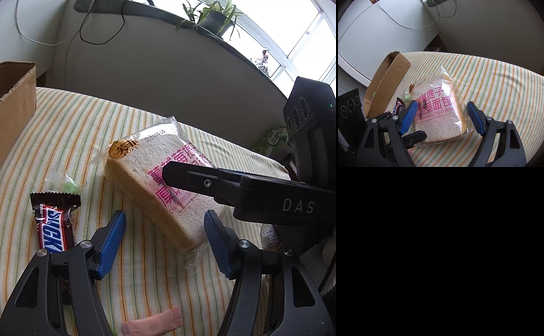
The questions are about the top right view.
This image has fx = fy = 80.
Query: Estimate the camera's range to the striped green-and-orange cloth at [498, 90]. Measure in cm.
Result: roughly 10.3 cm
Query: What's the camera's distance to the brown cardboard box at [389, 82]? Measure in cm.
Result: roughly 19.8 cm
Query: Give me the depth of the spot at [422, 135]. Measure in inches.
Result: roughly 3.2 in
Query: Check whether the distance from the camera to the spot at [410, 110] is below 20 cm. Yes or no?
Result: yes
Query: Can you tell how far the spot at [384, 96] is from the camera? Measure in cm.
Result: roughly 19.3 cm
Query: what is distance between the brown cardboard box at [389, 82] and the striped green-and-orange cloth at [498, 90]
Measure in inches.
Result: roughly 10.4 in
